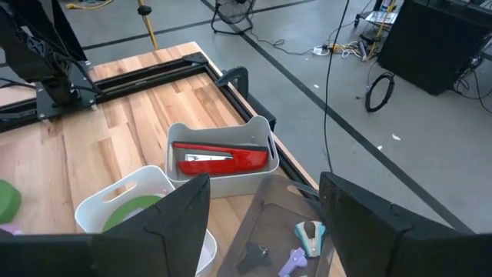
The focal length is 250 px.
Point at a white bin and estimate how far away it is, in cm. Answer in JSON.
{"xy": [149, 179], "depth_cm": 43.2}
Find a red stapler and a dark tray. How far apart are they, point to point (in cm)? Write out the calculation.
Red stapler: at (236, 158), depth ≈ 48.2 cm
Dark tray: at (280, 208), depth ≈ 46.0 cm
Difference in the image plane ≈ 12.2 cm
Depth difference = 48.2 - 46.0 = 2.2 cm
Distance = √(difference in the image plane² + depth difference²) = √(12.2² + 2.2²) = 12.4 cm
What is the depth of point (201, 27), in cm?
276.1
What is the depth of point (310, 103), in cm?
194.4
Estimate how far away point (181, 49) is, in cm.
80.7
